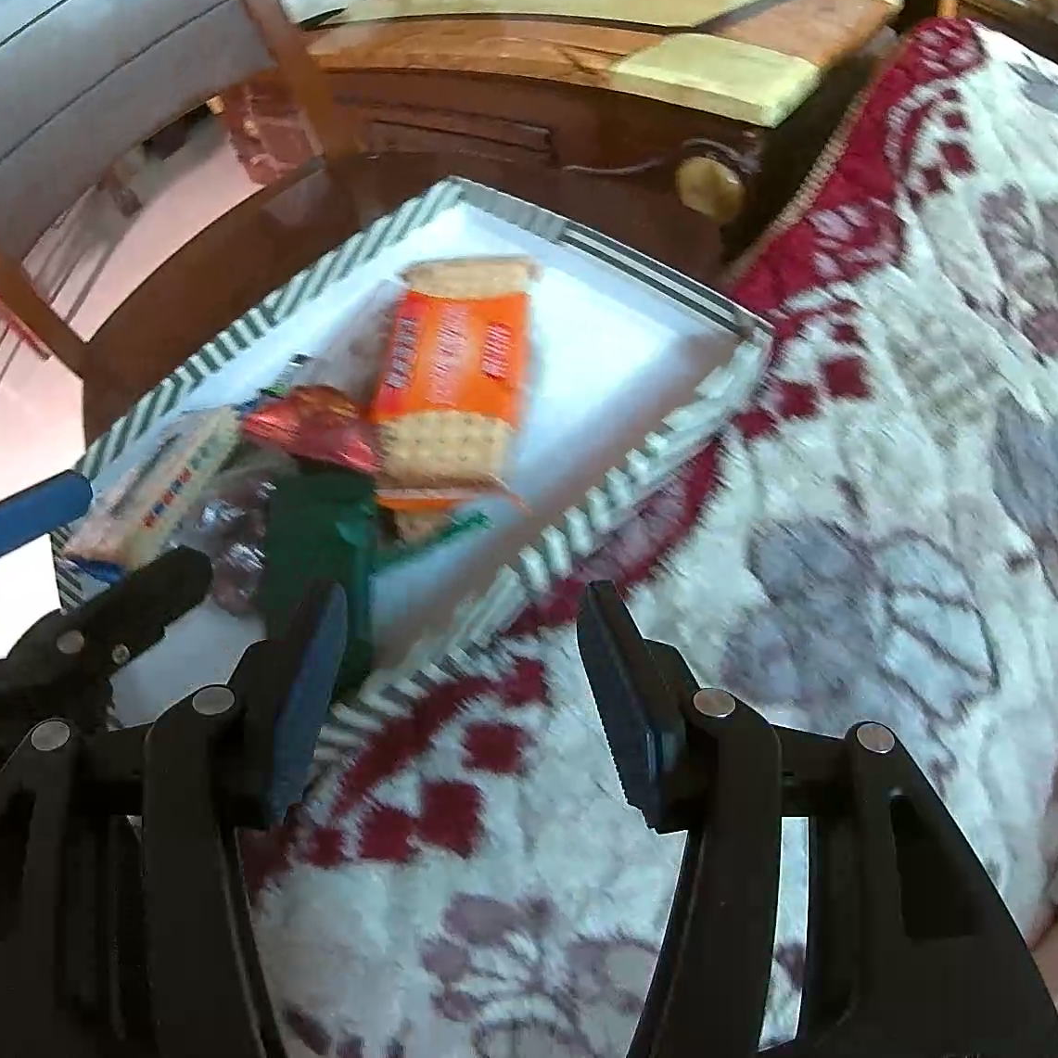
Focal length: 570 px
Query: On a crowded shelf, which would be harder to squeeze into a gap, the red packet located at x=319, y=423 or the orange cracker packet located at x=458, y=372?
Result: the orange cracker packet
Query: Which one is the better candidate to be covered up by placing the other over it, the red packet located at x=319, y=423 or the orange cracker packet located at x=458, y=372?
Result: the red packet
Query: If the items were numbered upward starting from the bottom of the picture, which of the dark green packet located at x=319, y=539 or the orange cracker packet located at x=458, y=372 gets the smaller number?
Result: the dark green packet
